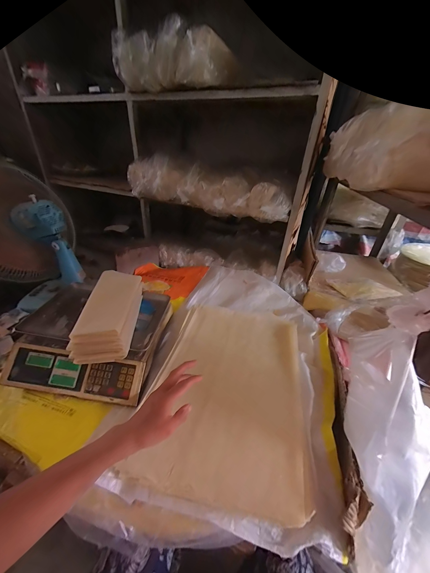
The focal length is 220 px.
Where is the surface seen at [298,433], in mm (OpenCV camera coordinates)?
(167, 293, 429)

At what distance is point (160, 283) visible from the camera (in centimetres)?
92.6

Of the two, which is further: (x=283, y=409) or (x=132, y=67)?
(x=132, y=67)

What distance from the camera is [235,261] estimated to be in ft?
3.452

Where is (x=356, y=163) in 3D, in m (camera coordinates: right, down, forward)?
(0.268, -0.232, 0.408)

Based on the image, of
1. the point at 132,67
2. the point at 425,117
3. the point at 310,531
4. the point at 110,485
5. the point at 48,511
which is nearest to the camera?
the point at 48,511

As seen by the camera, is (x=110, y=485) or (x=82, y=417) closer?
(x=110, y=485)

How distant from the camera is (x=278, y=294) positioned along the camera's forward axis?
89.9cm

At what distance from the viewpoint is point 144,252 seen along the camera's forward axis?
1054 millimetres

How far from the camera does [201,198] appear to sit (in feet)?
2.840

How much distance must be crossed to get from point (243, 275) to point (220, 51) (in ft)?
2.513

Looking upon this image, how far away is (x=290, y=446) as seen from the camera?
0.411 metres

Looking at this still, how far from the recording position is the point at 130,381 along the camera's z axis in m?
0.510

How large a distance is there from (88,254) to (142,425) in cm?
97.1

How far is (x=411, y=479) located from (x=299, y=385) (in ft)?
0.720

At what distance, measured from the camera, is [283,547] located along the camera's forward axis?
34.9 cm

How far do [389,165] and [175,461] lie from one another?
644mm

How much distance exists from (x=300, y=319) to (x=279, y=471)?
44.4 centimetres

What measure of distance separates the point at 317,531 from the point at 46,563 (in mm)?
805

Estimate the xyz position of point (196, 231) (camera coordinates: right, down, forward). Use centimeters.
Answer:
(-12.5, -36.8, 144.9)

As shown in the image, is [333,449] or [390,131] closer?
[390,131]

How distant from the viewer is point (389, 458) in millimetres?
347

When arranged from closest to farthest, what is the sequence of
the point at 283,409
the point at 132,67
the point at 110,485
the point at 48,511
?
the point at 48,511 → the point at 110,485 → the point at 283,409 → the point at 132,67
